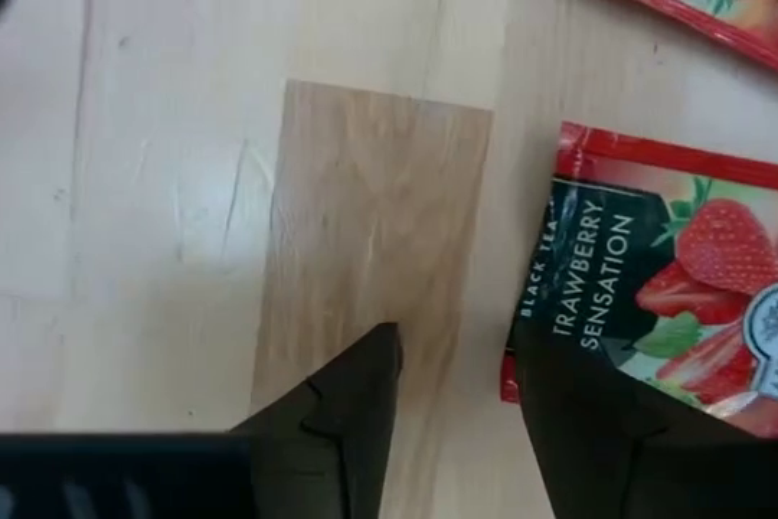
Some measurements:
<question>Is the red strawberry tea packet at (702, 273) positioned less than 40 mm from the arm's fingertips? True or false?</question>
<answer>False</answer>
